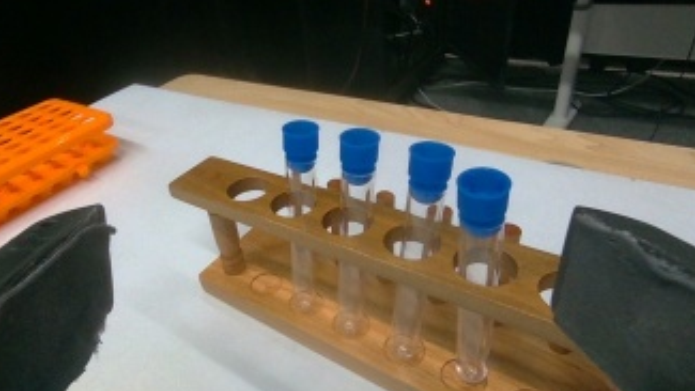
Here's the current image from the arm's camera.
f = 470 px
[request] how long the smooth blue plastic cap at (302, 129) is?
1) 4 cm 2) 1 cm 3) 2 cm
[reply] 3) 2 cm
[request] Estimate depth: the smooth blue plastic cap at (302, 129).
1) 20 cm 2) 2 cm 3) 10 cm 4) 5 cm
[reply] 1) 20 cm
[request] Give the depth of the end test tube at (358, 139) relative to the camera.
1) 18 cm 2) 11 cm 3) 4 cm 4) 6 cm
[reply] 1) 18 cm
